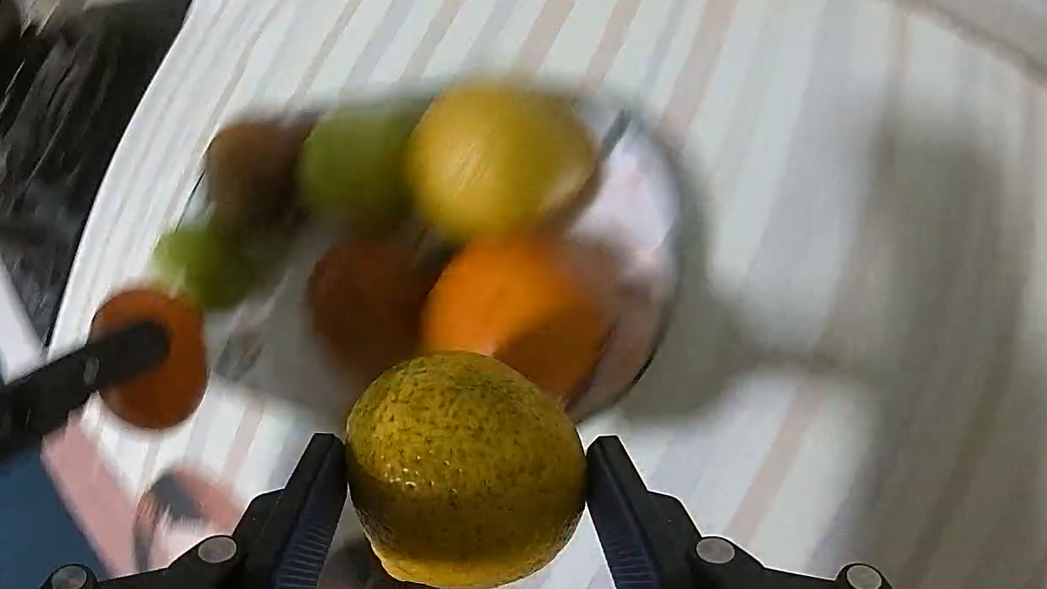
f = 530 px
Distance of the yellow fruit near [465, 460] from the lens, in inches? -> 3.7in or so.
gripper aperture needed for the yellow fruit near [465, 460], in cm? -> Maybe 4.7cm.
